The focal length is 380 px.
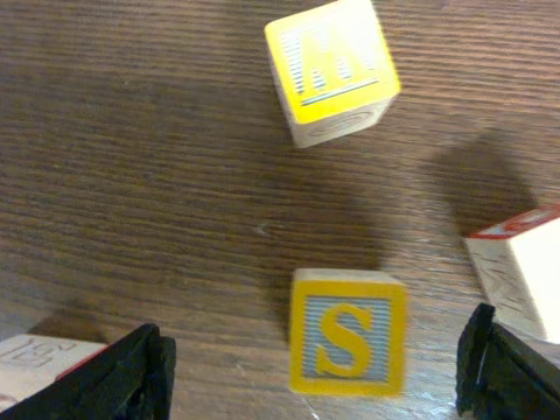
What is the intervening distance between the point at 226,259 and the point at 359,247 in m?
0.046

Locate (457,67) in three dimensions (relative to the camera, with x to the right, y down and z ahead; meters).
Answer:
(0.064, -0.051, 0.132)

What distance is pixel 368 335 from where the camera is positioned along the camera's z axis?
0.318 feet

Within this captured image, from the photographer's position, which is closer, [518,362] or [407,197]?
[518,362]

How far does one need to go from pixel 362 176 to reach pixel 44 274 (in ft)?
0.379

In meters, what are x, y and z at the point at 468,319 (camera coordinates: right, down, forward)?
(0.065, 0.037, 0.126)

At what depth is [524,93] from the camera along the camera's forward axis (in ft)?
0.426

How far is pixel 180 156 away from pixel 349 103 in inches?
2.52

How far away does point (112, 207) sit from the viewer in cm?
13.5

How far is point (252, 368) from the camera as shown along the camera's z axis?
0.423 ft

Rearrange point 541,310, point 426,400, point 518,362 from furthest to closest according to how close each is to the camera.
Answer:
point 426,400 → point 541,310 → point 518,362

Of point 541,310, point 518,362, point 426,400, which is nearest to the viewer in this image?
point 518,362

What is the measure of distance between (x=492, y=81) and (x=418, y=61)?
2.8cm

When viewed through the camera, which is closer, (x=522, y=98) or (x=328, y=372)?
(x=328, y=372)

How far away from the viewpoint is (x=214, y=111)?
0.135m

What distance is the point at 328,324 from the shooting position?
0.097m

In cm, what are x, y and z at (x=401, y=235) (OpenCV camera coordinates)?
(4.2, 0.9, 12.9)

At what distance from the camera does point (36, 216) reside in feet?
0.446

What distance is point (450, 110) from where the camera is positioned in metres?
0.131

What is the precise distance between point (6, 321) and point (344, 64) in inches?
5.52

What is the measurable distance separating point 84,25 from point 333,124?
0.100 meters

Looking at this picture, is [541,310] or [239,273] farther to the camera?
[239,273]

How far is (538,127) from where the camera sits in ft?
0.423
